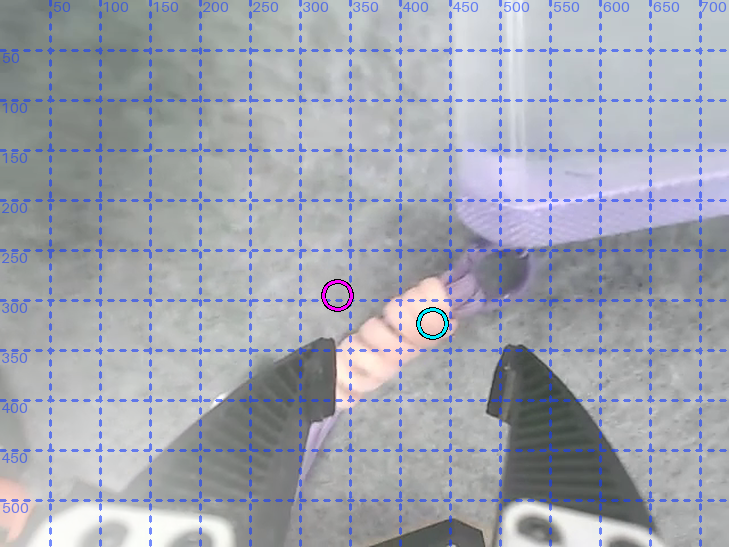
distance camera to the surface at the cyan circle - 12.9 cm
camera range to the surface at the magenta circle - 13.5 cm
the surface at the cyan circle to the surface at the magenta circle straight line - 2.6 cm
